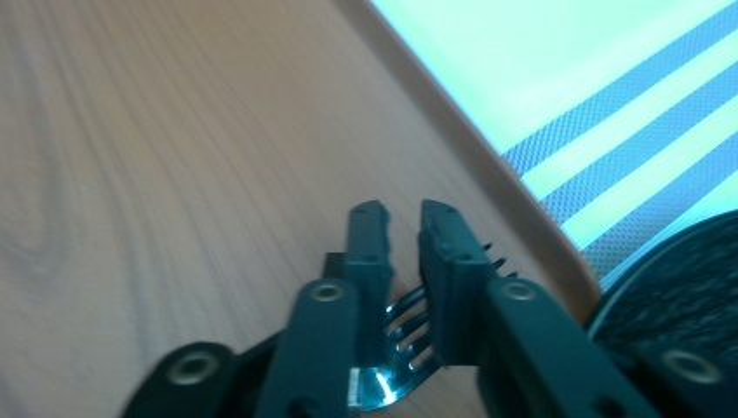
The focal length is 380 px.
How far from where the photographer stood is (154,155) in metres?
0.140

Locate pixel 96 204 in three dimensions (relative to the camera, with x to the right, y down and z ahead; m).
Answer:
(-0.097, -0.001, 0.133)

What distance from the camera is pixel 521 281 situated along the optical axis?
0.073 meters

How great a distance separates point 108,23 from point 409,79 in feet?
0.422

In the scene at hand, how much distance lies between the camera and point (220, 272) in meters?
0.128

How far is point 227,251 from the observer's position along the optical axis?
0.130 meters

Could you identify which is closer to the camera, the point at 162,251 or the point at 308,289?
the point at 308,289

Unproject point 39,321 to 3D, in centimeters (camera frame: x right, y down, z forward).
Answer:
(-10.5, 3.6, 12.0)

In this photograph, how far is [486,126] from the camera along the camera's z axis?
151mm

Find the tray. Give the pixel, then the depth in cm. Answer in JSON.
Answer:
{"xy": [174, 175], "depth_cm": 13.8}

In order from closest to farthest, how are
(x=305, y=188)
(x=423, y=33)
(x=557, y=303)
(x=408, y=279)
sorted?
(x=557, y=303)
(x=408, y=279)
(x=305, y=188)
(x=423, y=33)

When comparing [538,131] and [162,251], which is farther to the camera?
[538,131]

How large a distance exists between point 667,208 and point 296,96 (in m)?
0.148

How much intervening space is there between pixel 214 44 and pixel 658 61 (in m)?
0.191

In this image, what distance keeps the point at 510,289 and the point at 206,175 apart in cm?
11.3

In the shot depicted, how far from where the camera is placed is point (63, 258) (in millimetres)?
127

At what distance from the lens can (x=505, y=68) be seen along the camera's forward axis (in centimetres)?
16.1

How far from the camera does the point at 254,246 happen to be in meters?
0.131
